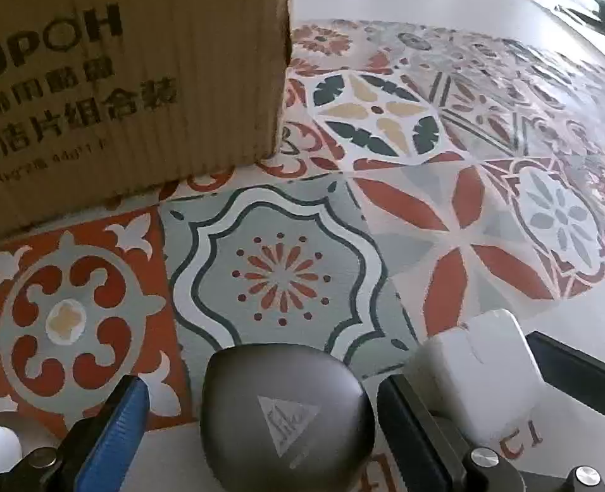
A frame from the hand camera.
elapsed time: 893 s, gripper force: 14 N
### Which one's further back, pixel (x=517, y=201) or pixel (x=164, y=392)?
Pixel (x=517, y=201).

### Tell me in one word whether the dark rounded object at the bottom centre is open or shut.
Shut

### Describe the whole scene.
A gripper reaches over a surface covered in a colourful tile pattern of red, grey, white and green motifs. A smooth dark rounded object with a triangular logo sits between its fingers, with a white block-like object to the right. A brown cardboard box with printed writing stands at the upper left.

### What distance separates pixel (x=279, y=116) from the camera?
16.8 centimetres.

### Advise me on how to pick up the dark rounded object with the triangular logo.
Grip it gently by its opposite sides, since its smooth surface could slip.

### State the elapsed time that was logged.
893 s

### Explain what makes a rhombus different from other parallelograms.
A rhombus has all four sides equal in length, which other parallelograms do not.

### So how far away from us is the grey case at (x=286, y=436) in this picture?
10.0 centimetres.

